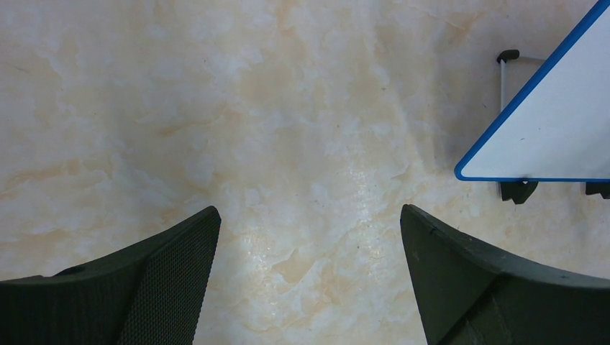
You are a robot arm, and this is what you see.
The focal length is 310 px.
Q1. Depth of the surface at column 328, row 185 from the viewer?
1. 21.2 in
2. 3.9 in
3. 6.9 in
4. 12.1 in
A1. 4

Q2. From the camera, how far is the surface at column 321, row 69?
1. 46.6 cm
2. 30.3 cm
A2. 2

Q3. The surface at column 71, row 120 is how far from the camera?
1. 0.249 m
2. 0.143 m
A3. 1

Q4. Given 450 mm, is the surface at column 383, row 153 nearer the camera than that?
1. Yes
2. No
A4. 1

